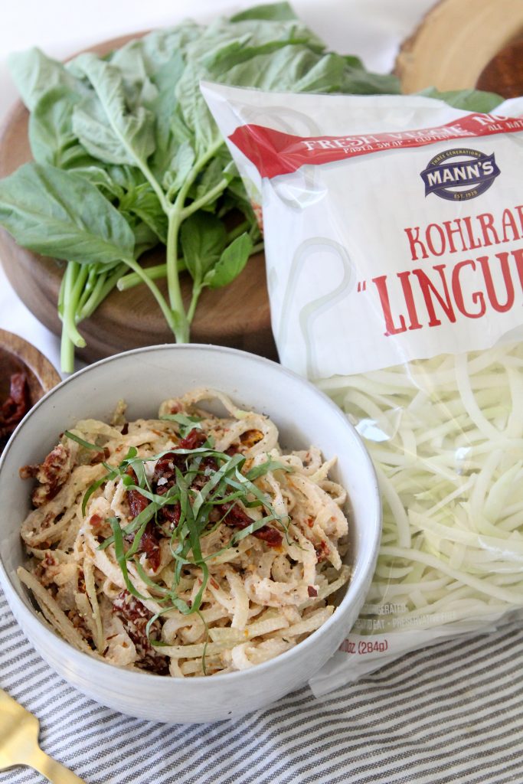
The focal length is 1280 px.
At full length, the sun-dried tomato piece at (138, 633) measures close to 0.032 m.
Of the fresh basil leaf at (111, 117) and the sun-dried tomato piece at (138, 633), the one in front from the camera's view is the sun-dried tomato piece.
